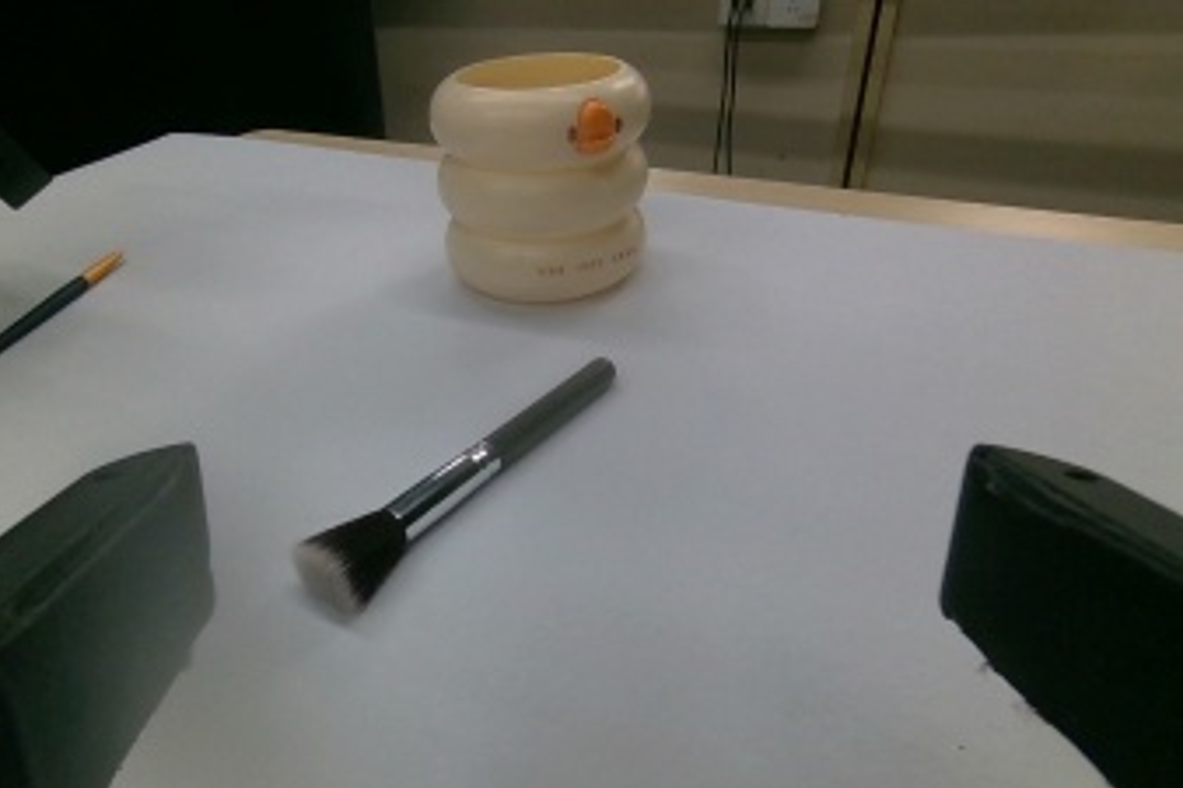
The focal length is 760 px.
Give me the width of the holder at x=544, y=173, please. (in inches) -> 3.8
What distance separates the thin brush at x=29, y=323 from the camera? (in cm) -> 39.0
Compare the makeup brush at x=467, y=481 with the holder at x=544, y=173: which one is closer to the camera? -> makeup brush
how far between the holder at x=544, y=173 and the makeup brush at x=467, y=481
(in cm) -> 15.2
